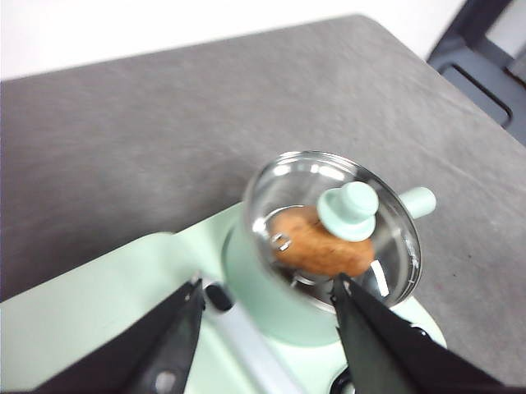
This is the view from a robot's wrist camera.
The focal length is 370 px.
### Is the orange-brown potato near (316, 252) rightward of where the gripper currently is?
yes

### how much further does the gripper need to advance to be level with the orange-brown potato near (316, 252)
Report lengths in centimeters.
15 cm

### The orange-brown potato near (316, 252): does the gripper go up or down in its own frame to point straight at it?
down

